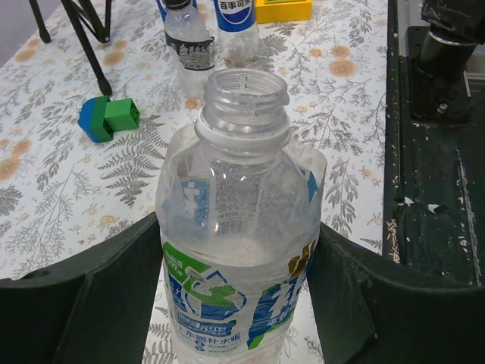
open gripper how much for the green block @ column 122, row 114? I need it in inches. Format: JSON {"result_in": 2.0}
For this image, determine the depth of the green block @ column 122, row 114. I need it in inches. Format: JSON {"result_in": 16.6}
